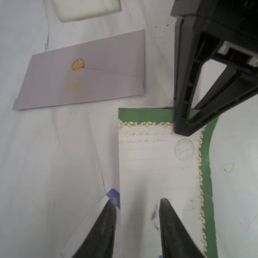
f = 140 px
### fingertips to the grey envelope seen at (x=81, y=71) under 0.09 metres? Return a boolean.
false

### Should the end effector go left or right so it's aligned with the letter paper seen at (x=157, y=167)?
right

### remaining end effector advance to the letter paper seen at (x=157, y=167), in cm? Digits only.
3.8

